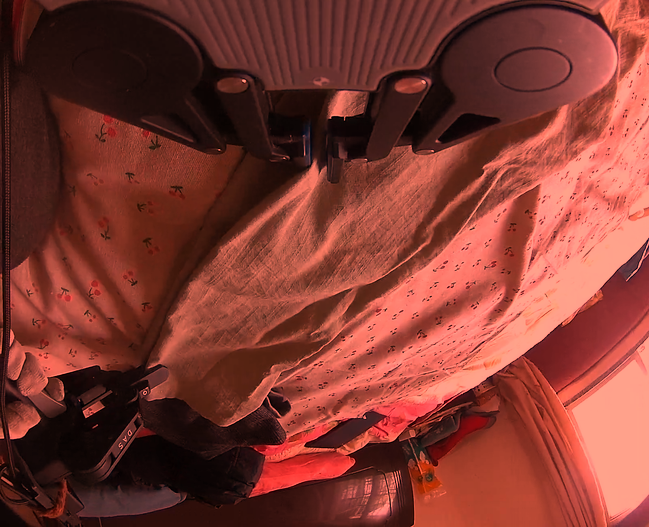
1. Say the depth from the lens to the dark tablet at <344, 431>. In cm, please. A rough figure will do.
77
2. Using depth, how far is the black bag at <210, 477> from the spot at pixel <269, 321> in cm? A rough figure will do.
42
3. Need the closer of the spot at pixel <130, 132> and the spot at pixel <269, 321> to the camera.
spot at pixel <130, 132>
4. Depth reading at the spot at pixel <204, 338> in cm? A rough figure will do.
22
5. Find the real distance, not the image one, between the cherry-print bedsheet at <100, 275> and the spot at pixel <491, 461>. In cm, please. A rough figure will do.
249
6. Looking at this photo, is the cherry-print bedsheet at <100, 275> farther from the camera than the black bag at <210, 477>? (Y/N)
N
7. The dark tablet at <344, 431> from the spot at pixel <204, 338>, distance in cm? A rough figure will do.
74
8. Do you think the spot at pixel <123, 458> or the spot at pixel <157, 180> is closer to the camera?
spot at pixel <157, 180>
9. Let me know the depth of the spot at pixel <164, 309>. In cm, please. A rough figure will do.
21
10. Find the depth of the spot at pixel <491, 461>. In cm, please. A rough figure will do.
152
